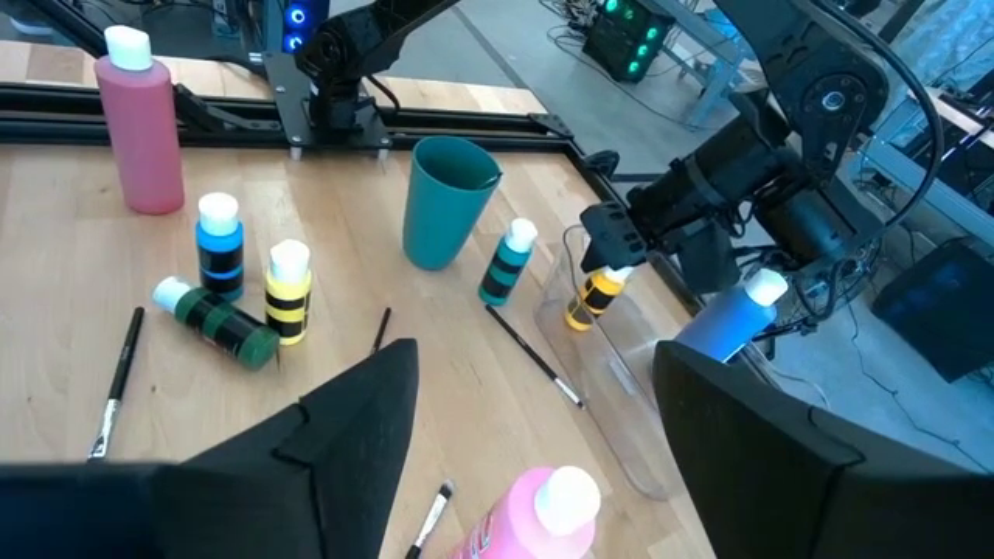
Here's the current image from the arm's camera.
To slide the yellow bottle @ (288, 274) away from the cup, which way do I push it, left or right, from the camera's view?
(a) right
(b) left
-> b
If you had to point to where the blue bottle @ (219, 225) is, would you point left or right of centre?
(a) left
(b) right
-> a
If the arm was aimed at the cup but stopped at the blue bottle @ (219, 225), on which side of its target did it miss, left or right?
(a) right
(b) left
-> b
Which of the cup or the yellow bottle @ (288, 274) leaves more empty space between itself and the bottom of the image?
(a) the cup
(b) the yellow bottle
-> a
